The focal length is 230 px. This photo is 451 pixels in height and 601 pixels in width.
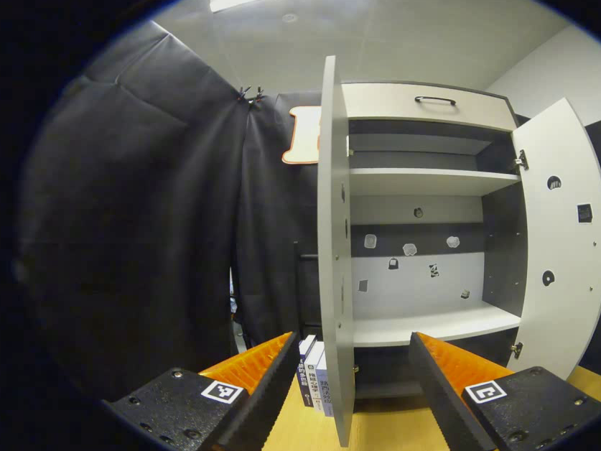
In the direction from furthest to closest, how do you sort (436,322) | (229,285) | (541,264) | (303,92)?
(303,92) → (229,285) → (436,322) → (541,264)

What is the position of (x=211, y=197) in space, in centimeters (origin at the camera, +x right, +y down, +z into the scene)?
(-30.0, -10.6, 72.2)

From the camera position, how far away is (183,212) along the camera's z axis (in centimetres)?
59.4

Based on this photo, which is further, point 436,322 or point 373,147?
point 373,147

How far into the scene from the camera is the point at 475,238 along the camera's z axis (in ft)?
1.974

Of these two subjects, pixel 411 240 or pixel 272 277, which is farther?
pixel 272 277

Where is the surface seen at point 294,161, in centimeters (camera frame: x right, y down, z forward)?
(-3.3, -27.9, 85.7)

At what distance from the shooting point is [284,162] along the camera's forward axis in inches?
34.17

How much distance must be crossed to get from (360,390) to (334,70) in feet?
2.544

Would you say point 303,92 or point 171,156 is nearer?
point 171,156

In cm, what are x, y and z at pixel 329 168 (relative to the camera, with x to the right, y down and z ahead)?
(2.9, -6.8, 23.3)

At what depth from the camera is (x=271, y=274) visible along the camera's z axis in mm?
852

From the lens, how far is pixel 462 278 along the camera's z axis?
605mm

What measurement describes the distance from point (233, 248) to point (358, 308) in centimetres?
51.1

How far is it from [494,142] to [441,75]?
163.5 cm

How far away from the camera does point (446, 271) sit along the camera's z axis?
0.624 m

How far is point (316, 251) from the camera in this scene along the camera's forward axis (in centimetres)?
83.5

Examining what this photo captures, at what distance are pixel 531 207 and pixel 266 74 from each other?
2.315 meters

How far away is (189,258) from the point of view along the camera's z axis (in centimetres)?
61.0

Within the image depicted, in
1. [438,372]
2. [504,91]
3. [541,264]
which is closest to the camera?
[438,372]

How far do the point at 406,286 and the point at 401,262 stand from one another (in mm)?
93

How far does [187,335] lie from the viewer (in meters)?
0.533

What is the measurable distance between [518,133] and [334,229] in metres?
0.585
